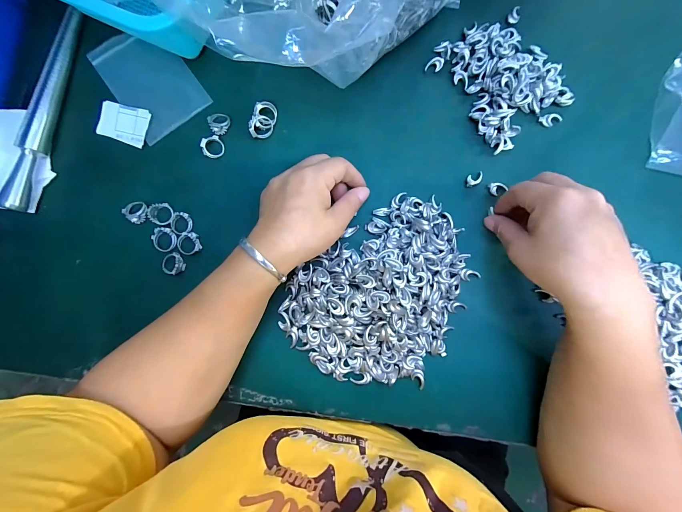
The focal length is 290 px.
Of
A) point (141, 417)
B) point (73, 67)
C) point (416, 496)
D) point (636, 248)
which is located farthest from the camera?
point (73, 67)

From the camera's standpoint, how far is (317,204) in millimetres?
236

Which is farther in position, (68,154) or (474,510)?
(68,154)

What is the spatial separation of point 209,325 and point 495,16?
0.41m

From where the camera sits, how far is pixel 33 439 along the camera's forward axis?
157 mm

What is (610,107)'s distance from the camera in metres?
0.30

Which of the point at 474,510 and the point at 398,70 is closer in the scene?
the point at 474,510

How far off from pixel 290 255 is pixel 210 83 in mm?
215

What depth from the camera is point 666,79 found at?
11.73 inches

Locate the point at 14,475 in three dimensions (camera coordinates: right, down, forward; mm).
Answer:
(-156, 104, 138)

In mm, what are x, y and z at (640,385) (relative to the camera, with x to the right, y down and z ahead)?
(203, 88, 196)

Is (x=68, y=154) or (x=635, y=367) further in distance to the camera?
(x=68, y=154)

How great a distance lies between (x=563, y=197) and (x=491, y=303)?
11.9cm

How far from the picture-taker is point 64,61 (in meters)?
0.30

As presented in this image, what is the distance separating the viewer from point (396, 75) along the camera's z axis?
305 mm

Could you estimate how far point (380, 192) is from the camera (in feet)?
0.96

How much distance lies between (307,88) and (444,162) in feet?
0.54

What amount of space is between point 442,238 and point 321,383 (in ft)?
0.59

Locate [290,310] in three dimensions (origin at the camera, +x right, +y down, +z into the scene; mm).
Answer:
(-49, 53, 280)

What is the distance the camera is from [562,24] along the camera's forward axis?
0.30m

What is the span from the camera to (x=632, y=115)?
0.30 metres

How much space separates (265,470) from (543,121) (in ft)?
1.28

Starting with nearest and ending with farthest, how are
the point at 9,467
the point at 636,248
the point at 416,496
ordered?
1. the point at 9,467
2. the point at 416,496
3. the point at 636,248
